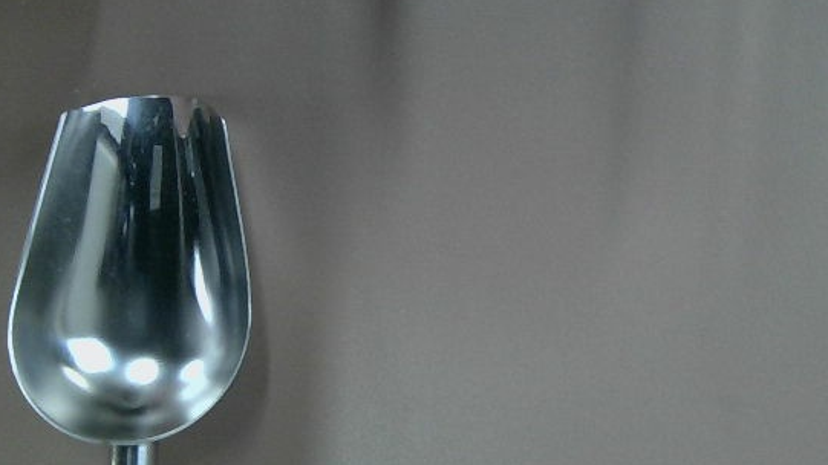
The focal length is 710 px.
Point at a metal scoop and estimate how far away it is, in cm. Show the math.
Location: (130, 315)
Endpoints: (9, 326), (233, 377)
Size in the image = sqrt((233 - 9)^2 + (377 - 326)^2) = 230 px
True size ≈ 9.3 cm
Distance = focal length * true size / size in the image = 710 * 9.3 / 230 = 28.7 cm
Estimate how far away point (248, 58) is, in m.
0.322
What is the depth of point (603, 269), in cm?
33.2
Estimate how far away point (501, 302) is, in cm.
33.2
